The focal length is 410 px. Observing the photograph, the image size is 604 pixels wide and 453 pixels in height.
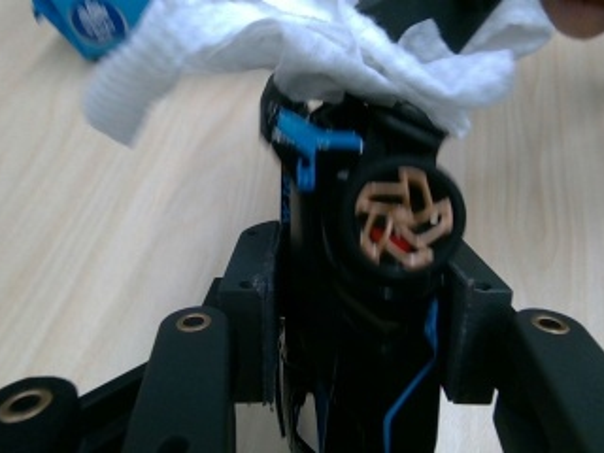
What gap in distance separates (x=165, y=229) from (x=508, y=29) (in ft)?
0.579

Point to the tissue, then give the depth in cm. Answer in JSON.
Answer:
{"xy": [306, 48], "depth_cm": 6.9}

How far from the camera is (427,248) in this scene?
0.073 meters

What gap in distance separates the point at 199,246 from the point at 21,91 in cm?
18.3

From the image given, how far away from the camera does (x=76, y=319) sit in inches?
7.51

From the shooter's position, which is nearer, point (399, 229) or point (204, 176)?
point (399, 229)

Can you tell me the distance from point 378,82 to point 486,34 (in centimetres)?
3.7

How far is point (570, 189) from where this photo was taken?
0.211 m

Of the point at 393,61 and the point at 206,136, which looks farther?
the point at 206,136

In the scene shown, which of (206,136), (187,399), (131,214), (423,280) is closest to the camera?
(187,399)

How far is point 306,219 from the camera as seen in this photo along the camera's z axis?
78mm

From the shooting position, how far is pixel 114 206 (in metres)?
0.223

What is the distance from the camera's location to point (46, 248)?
212mm

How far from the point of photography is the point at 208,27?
84 mm

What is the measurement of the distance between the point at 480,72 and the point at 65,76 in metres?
0.291

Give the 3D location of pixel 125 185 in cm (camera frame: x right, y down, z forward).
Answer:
(-9.8, -2.3, 22.9)

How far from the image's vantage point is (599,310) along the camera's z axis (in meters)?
0.178

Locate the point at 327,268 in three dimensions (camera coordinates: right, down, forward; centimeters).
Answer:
(0.5, 0.8, 7.8)
